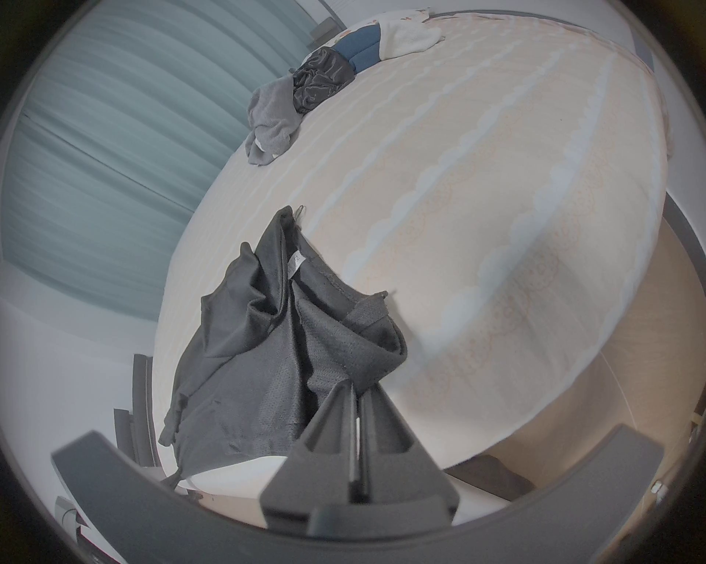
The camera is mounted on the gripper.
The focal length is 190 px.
Input: What is the distance between point (303,132) and point (375,199), measured point to point?
[a] 0.30 m [b] 0.50 m
Output: [a]
Input: Of point (281,333) and point (477,175), which is a longer way from the camera?
[a] point (281,333) [b] point (477,175)
Output: [a]
Input: For my depth test, please say which of point (494,392) and point (303,132) is the farther object.
[a] point (303,132) [b] point (494,392)
Output: [a]
Input: Which of point (316,201) and point (375,199) is the camera farther from?
[a] point (375,199) [b] point (316,201)
Output: [b]
